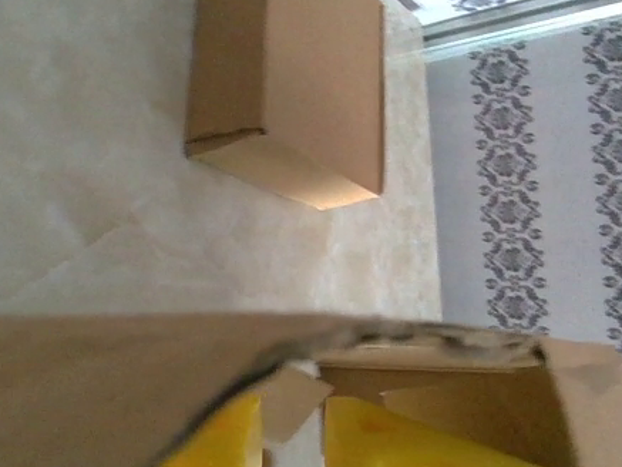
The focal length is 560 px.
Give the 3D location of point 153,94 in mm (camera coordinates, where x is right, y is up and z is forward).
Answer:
(-80, 70, 278)

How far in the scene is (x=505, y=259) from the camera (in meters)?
0.710

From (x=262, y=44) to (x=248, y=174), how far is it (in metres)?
0.080

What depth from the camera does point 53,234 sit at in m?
0.224

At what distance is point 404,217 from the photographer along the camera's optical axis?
0.583 meters

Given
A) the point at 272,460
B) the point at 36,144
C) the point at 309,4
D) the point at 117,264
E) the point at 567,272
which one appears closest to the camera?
the point at 36,144

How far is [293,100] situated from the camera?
0.982ft

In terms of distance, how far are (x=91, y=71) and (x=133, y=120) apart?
30 mm

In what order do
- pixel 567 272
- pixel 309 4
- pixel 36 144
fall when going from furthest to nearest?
pixel 567 272
pixel 309 4
pixel 36 144

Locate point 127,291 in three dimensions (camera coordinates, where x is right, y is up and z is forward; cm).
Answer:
(-8.5, -2.7, 25.7)

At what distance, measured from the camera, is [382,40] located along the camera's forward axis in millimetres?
416

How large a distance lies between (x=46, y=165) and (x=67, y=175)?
0.011 metres

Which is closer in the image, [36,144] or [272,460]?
[36,144]

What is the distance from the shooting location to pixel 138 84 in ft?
0.886

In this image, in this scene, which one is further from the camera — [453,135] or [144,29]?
[453,135]

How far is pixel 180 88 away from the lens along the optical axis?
295mm

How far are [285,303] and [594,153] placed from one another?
0.476 metres

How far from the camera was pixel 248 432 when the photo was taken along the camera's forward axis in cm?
7.8

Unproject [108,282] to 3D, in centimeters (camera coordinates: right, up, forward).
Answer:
(-9.0, -2.2, 24.8)

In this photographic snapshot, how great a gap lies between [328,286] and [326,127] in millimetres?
141

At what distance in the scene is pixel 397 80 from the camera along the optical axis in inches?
23.38

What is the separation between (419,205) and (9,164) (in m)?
0.480
